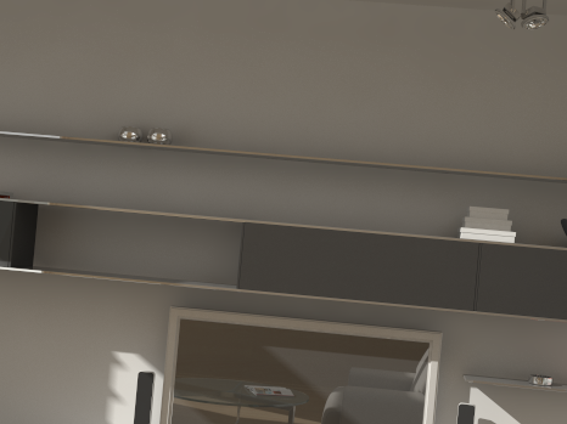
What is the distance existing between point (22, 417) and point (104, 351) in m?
0.49

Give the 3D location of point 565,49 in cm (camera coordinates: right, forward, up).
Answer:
(126, 482, 73)

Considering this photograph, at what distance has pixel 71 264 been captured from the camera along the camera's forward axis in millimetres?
5012

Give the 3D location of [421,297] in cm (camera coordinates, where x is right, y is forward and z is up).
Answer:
(58, 455, -36)

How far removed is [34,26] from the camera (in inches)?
199

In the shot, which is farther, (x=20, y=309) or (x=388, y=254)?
(x=20, y=309)

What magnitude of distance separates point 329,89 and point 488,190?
2.80 feet

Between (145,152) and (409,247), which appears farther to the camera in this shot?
(145,152)

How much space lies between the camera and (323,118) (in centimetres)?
492

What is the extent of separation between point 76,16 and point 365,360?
6.81 feet

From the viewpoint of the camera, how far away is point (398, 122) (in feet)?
16.0

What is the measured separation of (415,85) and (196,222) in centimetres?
118

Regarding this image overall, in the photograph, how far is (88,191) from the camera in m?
5.02

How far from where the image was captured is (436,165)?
4.86 m

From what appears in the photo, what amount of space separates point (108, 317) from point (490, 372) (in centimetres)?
176

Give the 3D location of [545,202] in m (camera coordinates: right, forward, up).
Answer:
(1.17, 4.81, 0.04)

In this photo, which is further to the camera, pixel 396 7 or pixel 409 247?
pixel 396 7

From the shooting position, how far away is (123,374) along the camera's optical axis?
498 centimetres

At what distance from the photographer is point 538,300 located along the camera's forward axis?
177 inches

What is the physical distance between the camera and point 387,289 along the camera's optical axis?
180 inches

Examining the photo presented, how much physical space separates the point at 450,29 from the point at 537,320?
1.36 metres
